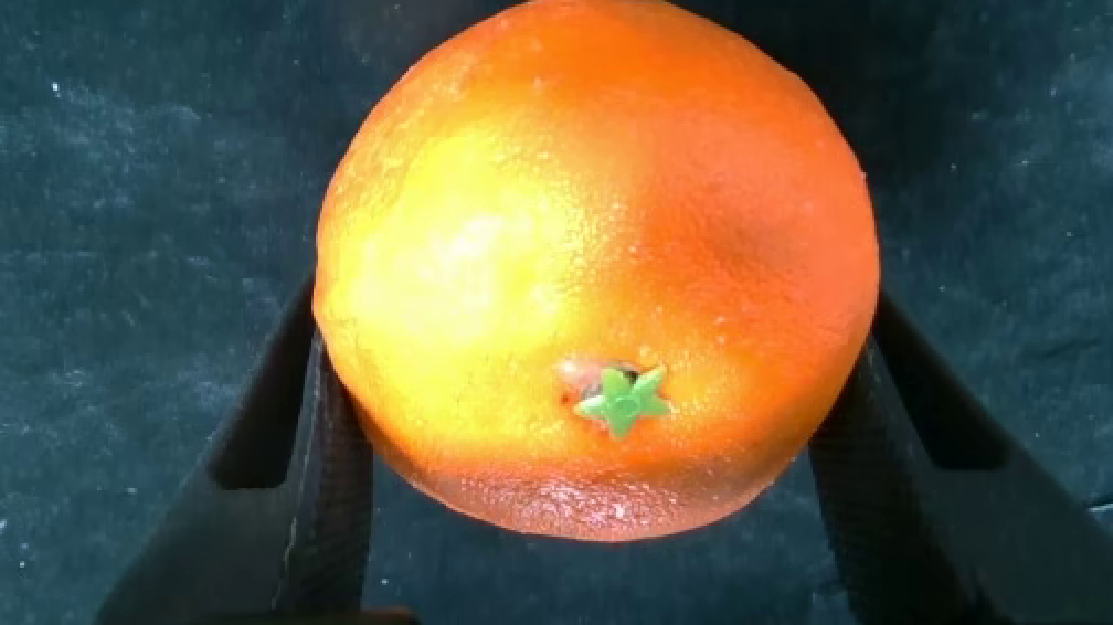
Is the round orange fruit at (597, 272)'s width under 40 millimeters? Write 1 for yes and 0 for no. 0
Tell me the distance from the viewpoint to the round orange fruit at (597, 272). 71 millimeters, roughly.
